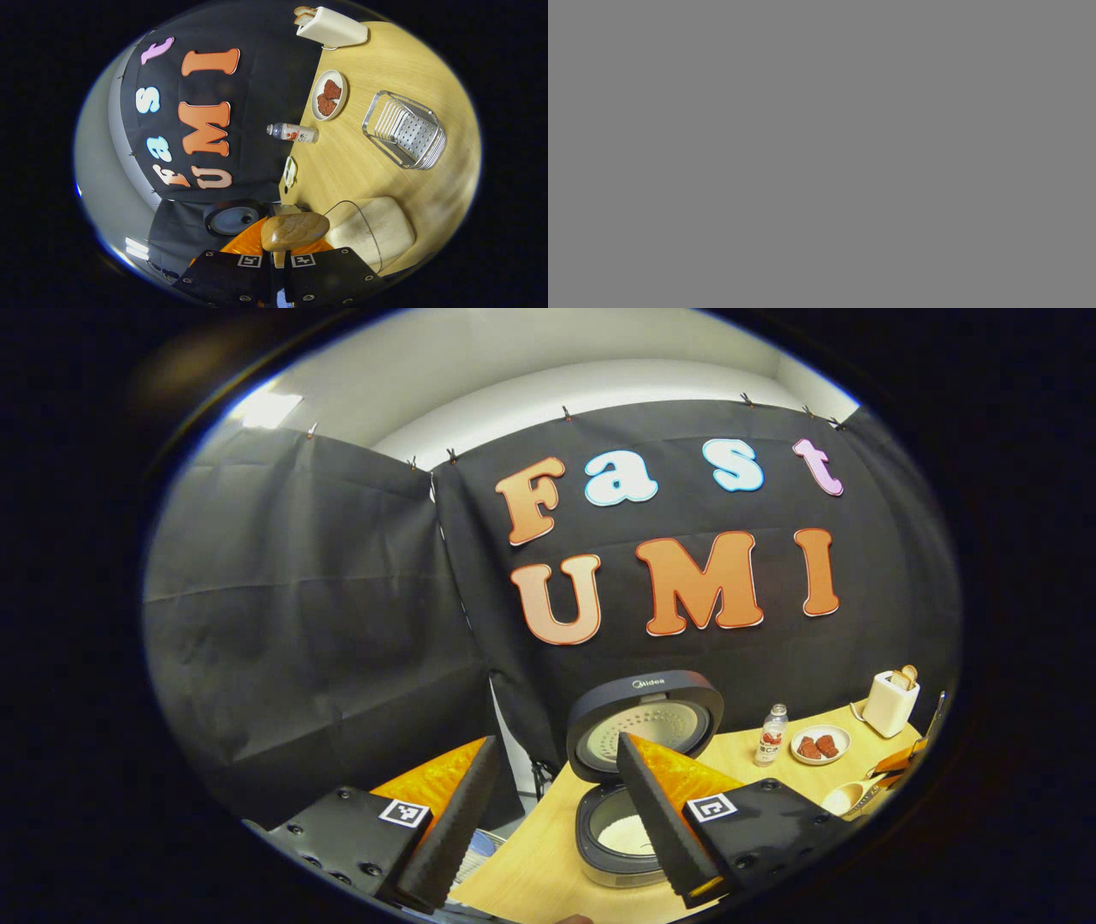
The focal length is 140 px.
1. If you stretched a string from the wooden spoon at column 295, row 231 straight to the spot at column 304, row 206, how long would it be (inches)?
Approximately 22 inches.
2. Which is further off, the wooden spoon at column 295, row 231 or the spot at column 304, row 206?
The spot at column 304, row 206.
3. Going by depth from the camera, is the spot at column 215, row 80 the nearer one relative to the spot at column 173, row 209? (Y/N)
Y.
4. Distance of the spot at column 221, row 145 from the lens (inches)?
Approximately 31 inches.
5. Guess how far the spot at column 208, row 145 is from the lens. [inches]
Approximately 30 inches.
